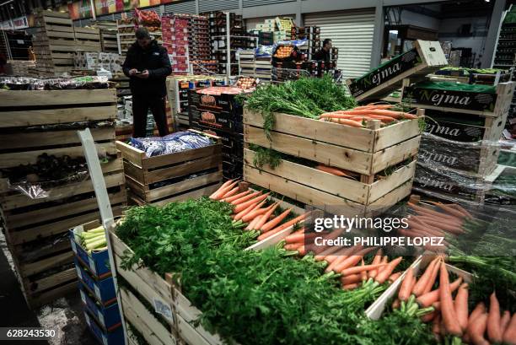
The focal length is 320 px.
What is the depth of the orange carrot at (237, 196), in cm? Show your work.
Endpoints: (223, 201), (252, 191)
Actual size ≈ 28.4 cm
Size in pixels = √((252 − 223)² + (201 − 191)²) = 31 px
Depth = focal length × actual size ÷ size in pixels = 320 × 28.4 ÷ 31 = 293.2 cm
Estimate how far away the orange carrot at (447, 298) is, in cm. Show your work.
Endpoints: (441, 262), (459, 335)
Actual size ≈ 38.1 cm
Size in pixels = √((459 − 441)² + (335 − 262)²) = 75 px
Depth = focal length × actual size ÷ size in pixels = 320 × 38.1 ÷ 75 = 162.6 cm
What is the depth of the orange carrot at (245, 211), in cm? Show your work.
Endpoints: (234, 219), (257, 203)
Actual size ≈ 22.6 cm
Size in pixels = √((257 − 234)² + (219 − 203)²) = 28 px
Depth = focal length × actual size ÷ size in pixels = 320 × 22.6 ÷ 28 = 258.3 cm
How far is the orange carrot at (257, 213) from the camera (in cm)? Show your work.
Endpoints: (242, 221), (272, 203)
Actual size ≈ 28.0 cm
Size in pixels = √((272 − 242)² + (221 − 203)²) = 35 px
Depth = focal length × actual size ÷ size in pixels = 320 × 28.0 ÷ 35 = 256.0 cm
